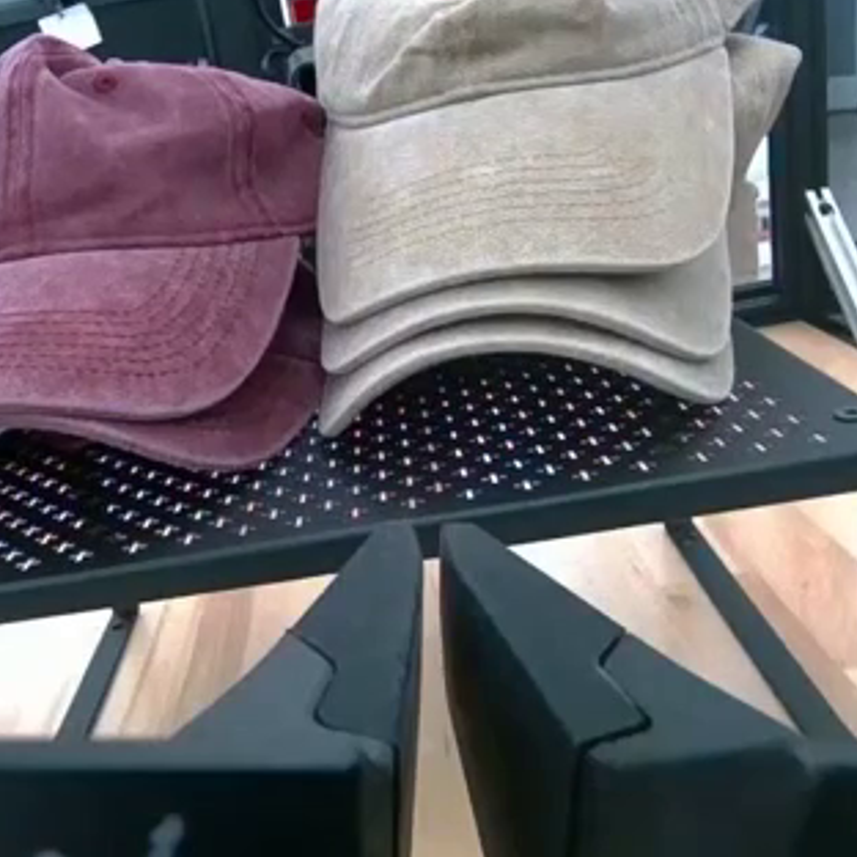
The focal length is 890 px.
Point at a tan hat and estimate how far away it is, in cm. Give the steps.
Position in the image: (526, 100)
Endpoints: (331, 119), (730, 114)
Size in pixels = √((730 - 331)² + (119 - 114)²) = 399 px
True size ≈ 13.8 cm
Distance from the camera = focal length × true size / size in pixels = 890 × 13.8 / 399 = 30.8 cm
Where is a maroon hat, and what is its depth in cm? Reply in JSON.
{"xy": [130, 174], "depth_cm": 30.4}
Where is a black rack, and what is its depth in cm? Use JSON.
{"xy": [526, 446], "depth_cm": 27.1}
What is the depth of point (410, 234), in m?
0.275
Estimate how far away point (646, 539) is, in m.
0.469
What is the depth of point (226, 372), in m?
0.285
